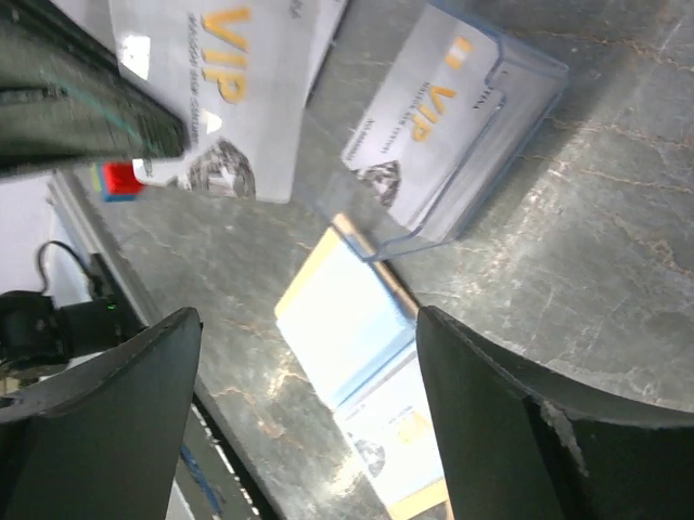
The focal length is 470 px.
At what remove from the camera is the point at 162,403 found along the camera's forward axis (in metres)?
0.11

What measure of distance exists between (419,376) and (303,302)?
0.10 metres

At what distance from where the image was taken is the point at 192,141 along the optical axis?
146mm

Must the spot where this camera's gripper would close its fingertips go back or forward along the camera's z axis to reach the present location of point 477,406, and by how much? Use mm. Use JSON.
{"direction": "back", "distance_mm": 51}

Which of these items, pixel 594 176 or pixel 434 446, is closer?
pixel 594 176

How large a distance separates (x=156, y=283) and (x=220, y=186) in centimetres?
36.3

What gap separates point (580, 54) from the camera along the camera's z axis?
0.19 meters

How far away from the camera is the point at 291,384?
13.46 inches

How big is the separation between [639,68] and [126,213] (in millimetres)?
493

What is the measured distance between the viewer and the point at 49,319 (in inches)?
18.67

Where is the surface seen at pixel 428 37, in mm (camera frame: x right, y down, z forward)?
(37, -101, 215)

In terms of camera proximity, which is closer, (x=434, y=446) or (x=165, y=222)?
(x=434, y=446)

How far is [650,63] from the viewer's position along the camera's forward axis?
174 millimetres

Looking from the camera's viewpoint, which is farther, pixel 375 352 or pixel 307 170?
pixel 307 170

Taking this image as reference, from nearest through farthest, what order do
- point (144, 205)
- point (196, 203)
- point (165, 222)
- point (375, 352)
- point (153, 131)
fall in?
point (153, 131), point (375, 352), point (196, 203), point (165, 222), point (144, 205)

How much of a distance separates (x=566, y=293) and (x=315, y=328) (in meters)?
0.16

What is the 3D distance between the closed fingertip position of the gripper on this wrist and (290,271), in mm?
180

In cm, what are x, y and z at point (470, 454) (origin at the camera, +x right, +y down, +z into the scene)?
(2.6, 4.2, 10.2)

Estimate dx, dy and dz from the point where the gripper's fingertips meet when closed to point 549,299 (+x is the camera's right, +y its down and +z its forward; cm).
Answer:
(9.9, -0.1, 5.9)

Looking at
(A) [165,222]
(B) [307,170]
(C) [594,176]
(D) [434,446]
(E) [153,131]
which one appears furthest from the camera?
(A) [165,222]

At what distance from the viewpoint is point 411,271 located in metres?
0.26

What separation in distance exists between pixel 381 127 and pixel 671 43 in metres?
0.11

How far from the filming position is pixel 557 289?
0.673 feet

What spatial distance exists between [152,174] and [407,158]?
118 millimetres

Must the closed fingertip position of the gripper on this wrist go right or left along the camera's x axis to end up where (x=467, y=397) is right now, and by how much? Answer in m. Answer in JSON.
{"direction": "right", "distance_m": 0.038}

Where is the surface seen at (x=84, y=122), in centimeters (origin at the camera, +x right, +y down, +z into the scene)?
(-7.8, -4.1, 13.3)

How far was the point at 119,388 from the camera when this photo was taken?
0.08 meters
